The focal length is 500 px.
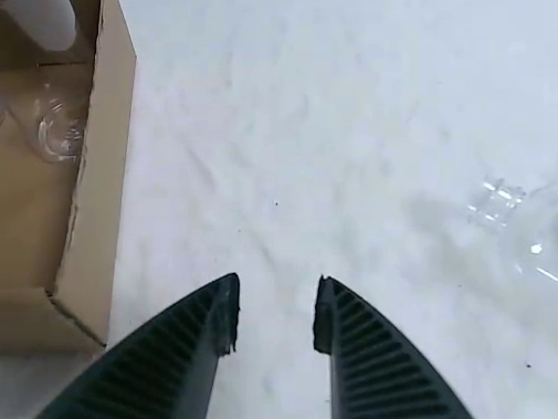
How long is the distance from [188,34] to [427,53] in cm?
13.6

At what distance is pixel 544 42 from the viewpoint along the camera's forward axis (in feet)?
0.907

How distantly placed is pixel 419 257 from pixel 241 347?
8.3 centimetres

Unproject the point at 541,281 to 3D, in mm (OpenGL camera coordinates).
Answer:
(107, -29, -204)

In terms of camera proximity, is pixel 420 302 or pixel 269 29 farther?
pixel 269 29

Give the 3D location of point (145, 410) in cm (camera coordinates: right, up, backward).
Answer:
(-2.4, -3.6, -8.8)

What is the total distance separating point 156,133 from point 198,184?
40mm

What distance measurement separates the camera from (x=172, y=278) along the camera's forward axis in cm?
21.1

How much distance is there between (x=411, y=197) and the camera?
227 millimetres

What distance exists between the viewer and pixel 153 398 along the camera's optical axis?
9.1 cm

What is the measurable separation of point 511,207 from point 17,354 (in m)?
0.216

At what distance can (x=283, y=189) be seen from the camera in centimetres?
23.2

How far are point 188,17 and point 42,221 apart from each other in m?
0.150

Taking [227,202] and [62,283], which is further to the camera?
[227,202]

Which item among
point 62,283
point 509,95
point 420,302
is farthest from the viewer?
point 509,95

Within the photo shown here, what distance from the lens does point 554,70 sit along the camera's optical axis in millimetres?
265

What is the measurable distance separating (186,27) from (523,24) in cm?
19.2

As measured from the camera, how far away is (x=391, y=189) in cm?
23.0

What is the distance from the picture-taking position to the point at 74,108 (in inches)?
10.39

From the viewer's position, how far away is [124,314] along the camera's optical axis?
203 mm

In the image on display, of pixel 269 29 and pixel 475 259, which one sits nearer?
pixel 475 259

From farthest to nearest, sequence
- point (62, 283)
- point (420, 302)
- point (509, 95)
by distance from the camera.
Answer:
point (509, 95)
point (420, 302)
point (62, 283)

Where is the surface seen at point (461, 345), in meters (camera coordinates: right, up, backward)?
(0.070, -0.052, -0.192)
